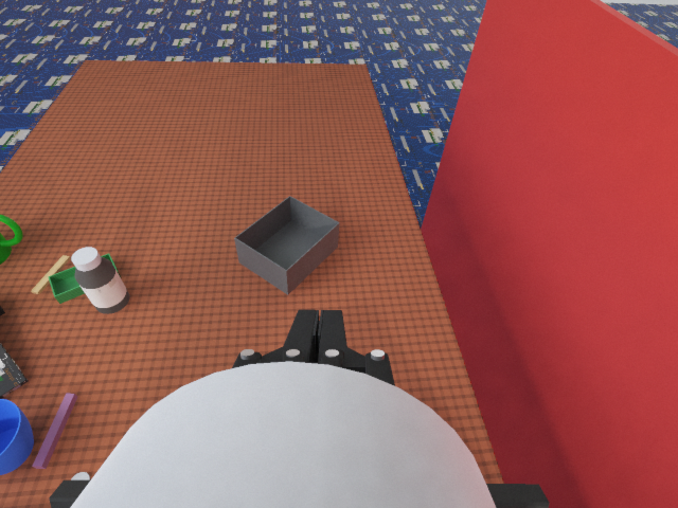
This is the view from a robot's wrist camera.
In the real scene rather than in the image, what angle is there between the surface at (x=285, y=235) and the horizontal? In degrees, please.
0
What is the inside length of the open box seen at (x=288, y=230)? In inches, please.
4.9
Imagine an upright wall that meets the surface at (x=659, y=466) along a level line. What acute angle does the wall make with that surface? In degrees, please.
0
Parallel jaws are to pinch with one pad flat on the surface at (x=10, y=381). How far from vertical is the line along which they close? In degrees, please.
16
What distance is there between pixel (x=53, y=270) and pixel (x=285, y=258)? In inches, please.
13.7
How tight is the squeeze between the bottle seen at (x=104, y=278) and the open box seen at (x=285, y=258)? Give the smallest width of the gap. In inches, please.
6.4
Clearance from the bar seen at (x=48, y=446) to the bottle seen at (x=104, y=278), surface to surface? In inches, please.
4.7
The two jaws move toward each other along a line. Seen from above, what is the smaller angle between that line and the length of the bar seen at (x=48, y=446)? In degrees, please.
89
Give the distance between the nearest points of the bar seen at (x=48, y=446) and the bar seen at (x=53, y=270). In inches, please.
7.2
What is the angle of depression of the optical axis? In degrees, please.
48
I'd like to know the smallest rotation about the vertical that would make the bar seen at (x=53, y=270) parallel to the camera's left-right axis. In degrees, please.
79
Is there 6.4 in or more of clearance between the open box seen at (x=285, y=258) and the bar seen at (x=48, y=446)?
Yep.
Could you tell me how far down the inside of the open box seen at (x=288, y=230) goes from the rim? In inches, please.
2.2
